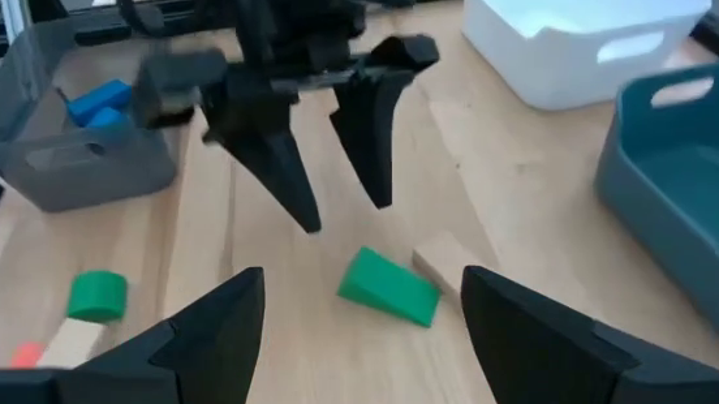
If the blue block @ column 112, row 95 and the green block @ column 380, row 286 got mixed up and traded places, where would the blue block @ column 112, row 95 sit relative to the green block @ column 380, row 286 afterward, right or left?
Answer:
right
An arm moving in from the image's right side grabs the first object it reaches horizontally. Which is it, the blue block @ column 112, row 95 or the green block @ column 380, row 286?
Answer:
the green block
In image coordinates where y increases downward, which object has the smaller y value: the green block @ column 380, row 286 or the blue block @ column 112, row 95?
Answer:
the blue block
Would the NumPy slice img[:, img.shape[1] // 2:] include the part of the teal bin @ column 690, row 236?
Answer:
yes
